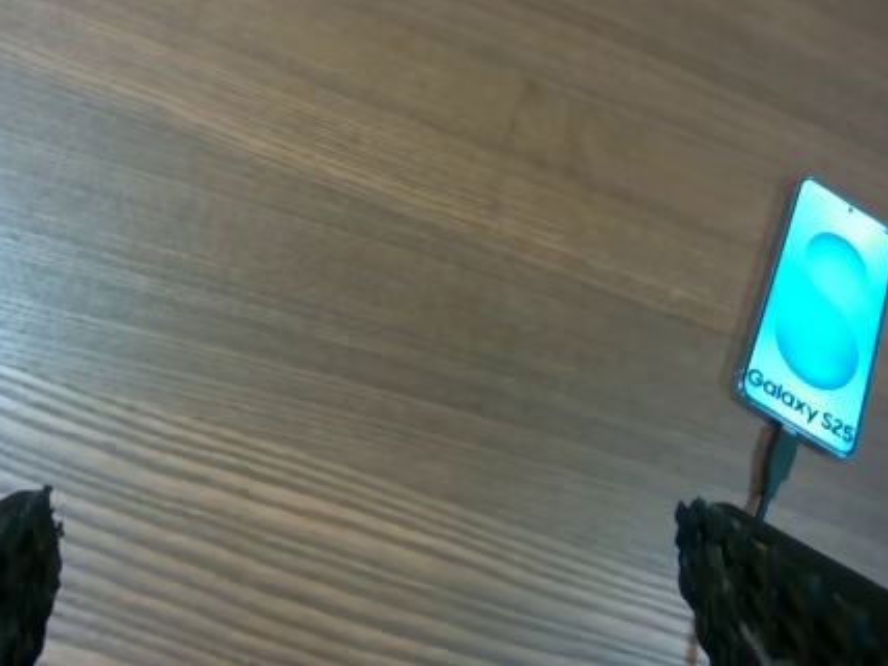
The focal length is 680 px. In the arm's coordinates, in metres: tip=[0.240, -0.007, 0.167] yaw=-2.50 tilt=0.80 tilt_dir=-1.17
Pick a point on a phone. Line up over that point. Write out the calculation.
Phone: pixel (803, 378)
Spot straight below the gripper: (266, 521)
Gap right in the image ≈ 0.265 m
Gap up in the image ≈ 0.071 m
Image right, in the arm's axes = (cos(yaw), sin(yaw)) = (cos(-2.50), sin(-2.50)) = (-0.801, -0.598)
Image up, in the arm's axes = (-sin(yaw), cos(yaw)) = (0.598, -0.801)
Move = gap right × image right + gap up × image up = 0.265 × (-0.801, -0.598) + 0.071 × (0.598, -0.801) = (-0.170, -0.215) m
Target = tip + move = (0.240, -0.007) + (-0.170, -0.215) = (0.070, -0.222) m
Distance to move = √((-0.170)² + (-0.215)²) = 0.274 m
Lined up before the move (within 0.02 m)? 0.274 ≥ 0.02, so no
